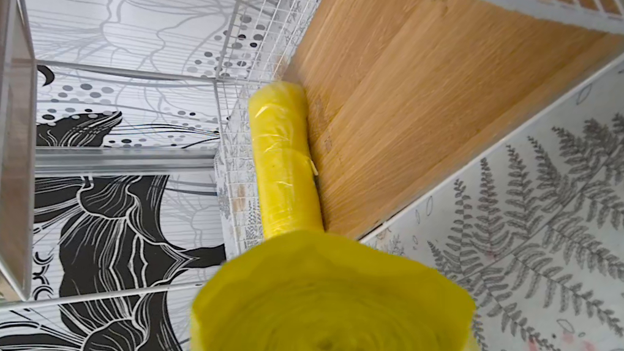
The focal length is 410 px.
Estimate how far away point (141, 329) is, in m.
0.67
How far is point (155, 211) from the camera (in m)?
0.75
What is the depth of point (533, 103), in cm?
18.6
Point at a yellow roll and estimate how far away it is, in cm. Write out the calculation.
Pixel: (289, 200)
Edge pixels: (254, 162), (309, 155)
Apparent span = √((309 - 254)² + (162 - 155)²) = 55 px
Real span ≈ 5.0 cm
Depth = focal length · real span / apparent span = 410 · 5.0 / 55 = 37.3 cm
